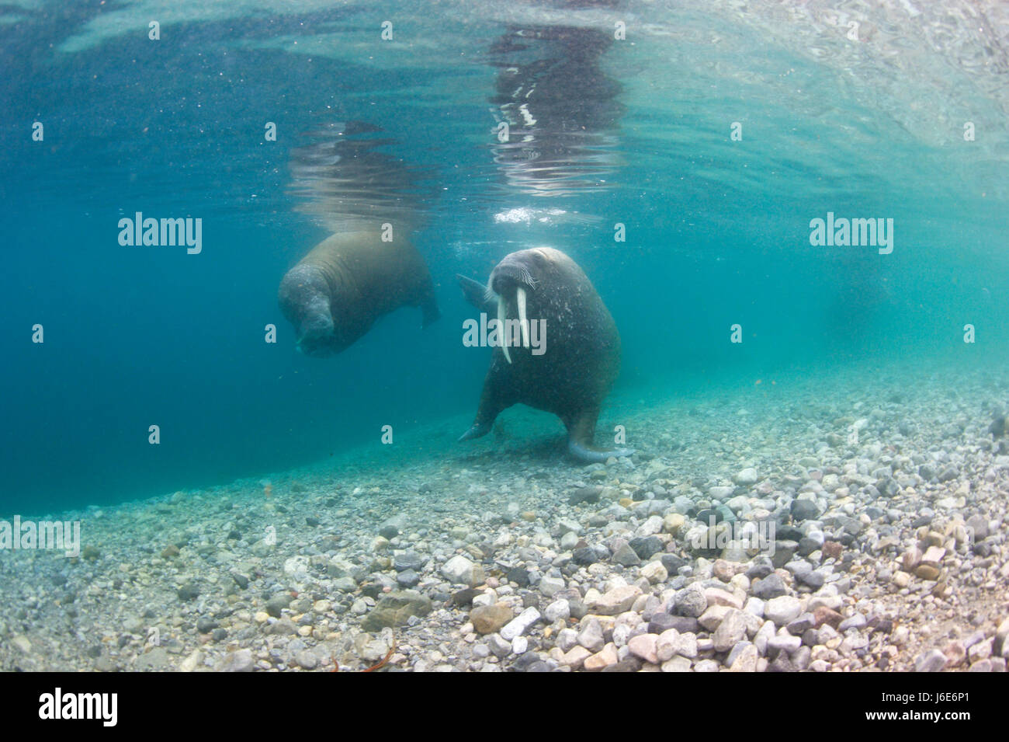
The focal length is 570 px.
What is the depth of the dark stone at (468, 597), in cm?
356.1
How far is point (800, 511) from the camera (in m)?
4.109
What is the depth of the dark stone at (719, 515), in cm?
444.1
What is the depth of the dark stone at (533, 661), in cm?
279.3
